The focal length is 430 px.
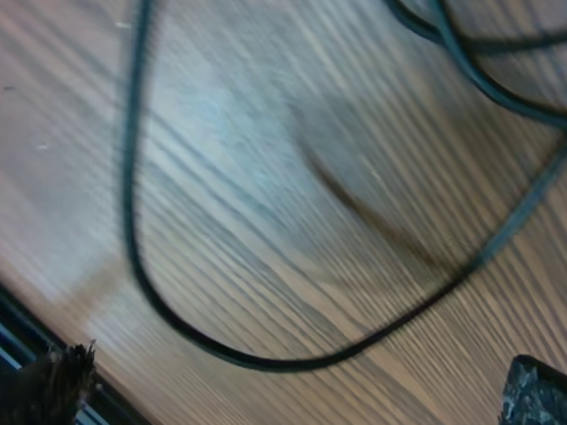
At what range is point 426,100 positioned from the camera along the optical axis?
14.0 cm

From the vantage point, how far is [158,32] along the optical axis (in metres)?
0.161

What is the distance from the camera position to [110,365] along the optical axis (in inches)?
11.53

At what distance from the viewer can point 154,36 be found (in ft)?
0.535

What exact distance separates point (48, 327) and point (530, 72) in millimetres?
313

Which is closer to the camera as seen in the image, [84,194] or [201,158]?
[201,158]

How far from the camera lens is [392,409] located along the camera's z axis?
21.9cm

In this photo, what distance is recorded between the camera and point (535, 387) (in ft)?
0.269

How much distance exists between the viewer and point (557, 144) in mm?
132

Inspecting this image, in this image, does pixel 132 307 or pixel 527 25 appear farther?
pixel 132 307

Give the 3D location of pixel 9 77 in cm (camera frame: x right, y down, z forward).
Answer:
(-12.3, -6.1, 19.8)

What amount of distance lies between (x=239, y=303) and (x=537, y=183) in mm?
143

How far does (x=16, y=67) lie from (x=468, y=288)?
0.215m

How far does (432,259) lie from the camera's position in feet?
0.551

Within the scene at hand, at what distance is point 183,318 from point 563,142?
197 mm

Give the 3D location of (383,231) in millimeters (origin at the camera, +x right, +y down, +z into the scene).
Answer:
(40, 8, 170)

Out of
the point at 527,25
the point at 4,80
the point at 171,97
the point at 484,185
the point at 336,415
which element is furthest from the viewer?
the point at 336,415

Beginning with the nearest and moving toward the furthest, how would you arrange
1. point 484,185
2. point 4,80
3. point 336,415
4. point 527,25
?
point 527,25
point 484,185
point 4,80
point 336,415

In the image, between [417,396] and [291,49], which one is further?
[417,396]

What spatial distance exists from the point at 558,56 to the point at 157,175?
0.518ft

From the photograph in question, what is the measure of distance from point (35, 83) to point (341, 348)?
187 millimetres

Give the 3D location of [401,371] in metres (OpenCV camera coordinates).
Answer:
(0.057, 0.076, 0.203)

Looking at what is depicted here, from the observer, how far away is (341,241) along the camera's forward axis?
0.179m
